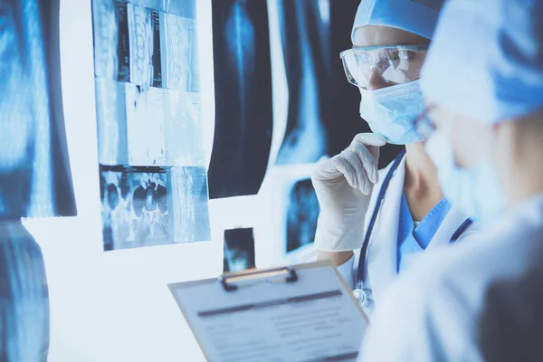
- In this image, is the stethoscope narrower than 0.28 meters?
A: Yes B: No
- A
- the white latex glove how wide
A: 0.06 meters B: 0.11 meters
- B
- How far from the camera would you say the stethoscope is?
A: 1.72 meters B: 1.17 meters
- A
